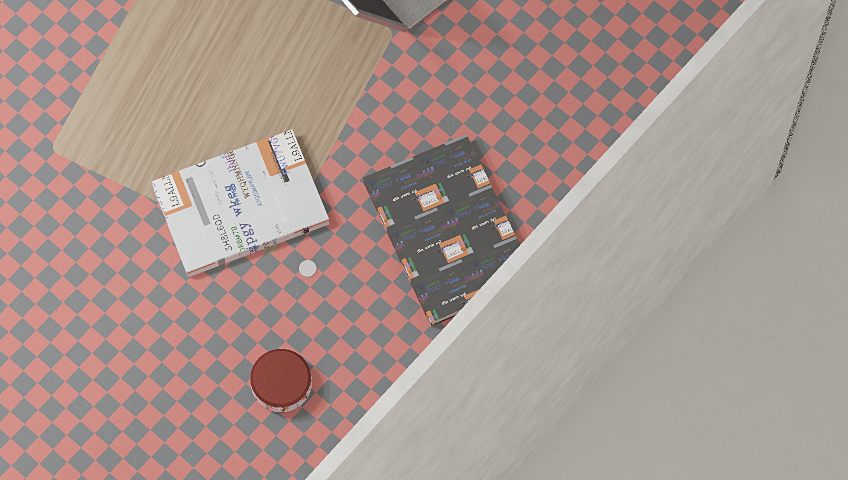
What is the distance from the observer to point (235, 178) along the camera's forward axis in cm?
426.7

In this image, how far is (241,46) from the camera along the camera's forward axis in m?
4.358

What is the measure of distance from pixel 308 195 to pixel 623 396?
3.090ft

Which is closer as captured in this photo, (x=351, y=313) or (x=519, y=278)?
(x=519, y=278)

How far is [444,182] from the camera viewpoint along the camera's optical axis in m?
4.269

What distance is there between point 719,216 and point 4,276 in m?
1.265

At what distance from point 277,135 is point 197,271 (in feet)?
0.755

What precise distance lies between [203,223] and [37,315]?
26.9 centimetres

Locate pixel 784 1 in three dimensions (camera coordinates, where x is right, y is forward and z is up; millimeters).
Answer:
(493, 4080, 326)

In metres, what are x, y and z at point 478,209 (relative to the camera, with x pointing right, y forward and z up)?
(0.078, 4.256, 0.044)

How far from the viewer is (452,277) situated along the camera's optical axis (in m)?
4.223

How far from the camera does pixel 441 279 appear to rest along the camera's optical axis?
4222mm

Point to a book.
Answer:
[443, 224]

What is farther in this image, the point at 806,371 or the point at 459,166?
the point at 806,371

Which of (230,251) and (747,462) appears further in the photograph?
(747,462)

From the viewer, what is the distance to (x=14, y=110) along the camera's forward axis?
4.328m

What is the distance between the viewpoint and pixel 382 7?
4317mm

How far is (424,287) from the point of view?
4.218 meters
